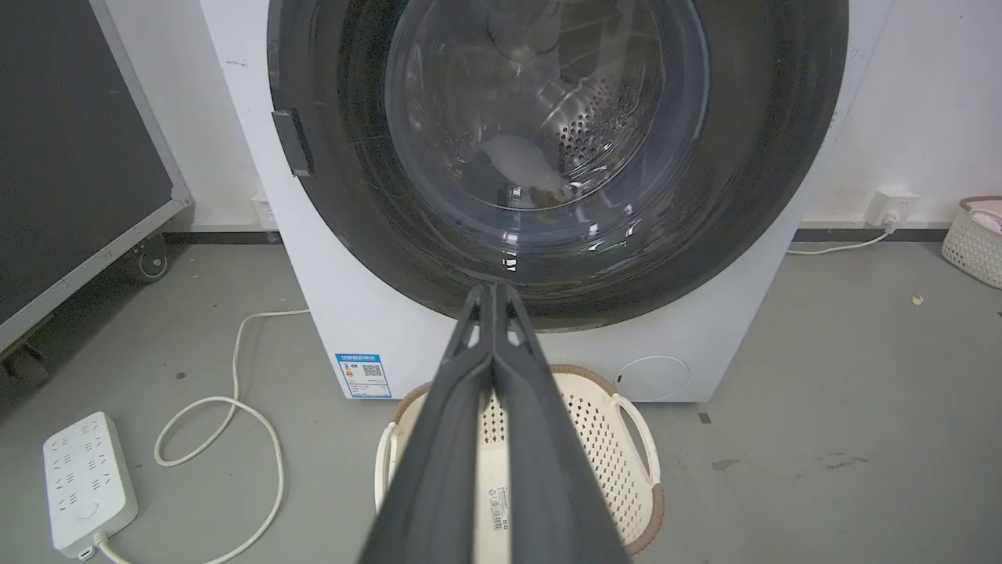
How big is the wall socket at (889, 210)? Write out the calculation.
True size ≈ 10.6 cm
Endpoints: (882, 226), (901, 188)
Apparent size = √((901 − 882)² + (226 − 188)²) = 42 px
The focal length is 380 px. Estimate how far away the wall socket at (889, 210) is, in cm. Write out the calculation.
Depth = focal length × true size / apparent size = 380 × 10.6 / 42 = 95.9 cm
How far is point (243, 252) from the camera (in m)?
1.104
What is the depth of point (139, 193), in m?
0.897
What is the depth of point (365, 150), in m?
0.381
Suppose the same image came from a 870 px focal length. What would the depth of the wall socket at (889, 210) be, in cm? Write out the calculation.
Depth = focal length × true size / apparent size = 870 × 10.6 / 42 = 219.6 cm
